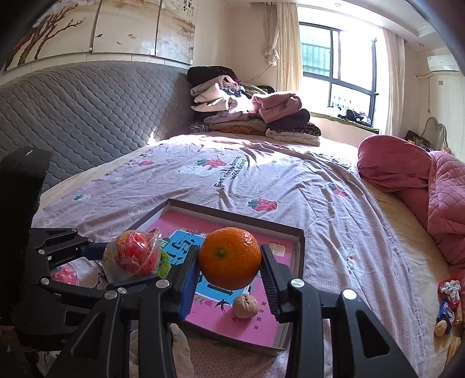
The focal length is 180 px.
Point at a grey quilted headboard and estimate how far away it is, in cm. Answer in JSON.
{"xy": [91, 113], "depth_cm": 56.8}
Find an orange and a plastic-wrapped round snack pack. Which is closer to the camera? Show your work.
Orange: at (230, 255), depth ≈ 9.8 cm
Plastic-wrapped round snack pack: at (133, 256), depth ≈ 12.7 cm
Compare the depths: 9.8 < 12.7
Answer: orange
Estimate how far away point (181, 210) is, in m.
0.394
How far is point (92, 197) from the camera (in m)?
0.421
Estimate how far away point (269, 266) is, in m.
0.092
